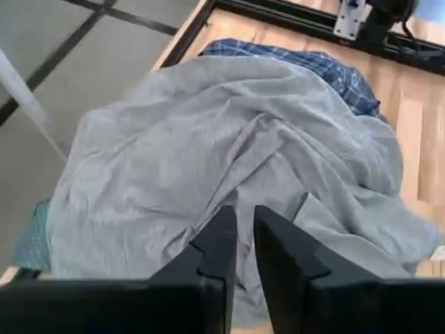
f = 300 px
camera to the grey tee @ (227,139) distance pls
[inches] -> Approx. 15.8 in
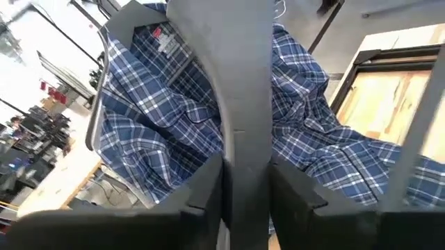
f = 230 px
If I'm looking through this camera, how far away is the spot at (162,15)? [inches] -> Approx. 14.9 in
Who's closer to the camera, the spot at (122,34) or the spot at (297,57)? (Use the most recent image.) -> The spot at (122,34)
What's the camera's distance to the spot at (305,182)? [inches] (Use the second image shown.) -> Approx. 2.9 in
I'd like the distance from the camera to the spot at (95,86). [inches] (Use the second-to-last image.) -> Approx. 61.2 in
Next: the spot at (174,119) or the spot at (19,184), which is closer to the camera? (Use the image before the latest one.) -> The spot at (174,119)
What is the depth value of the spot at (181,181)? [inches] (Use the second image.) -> Approx. 16.9 in
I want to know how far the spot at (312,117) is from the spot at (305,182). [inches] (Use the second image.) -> Approx. 20.1 in
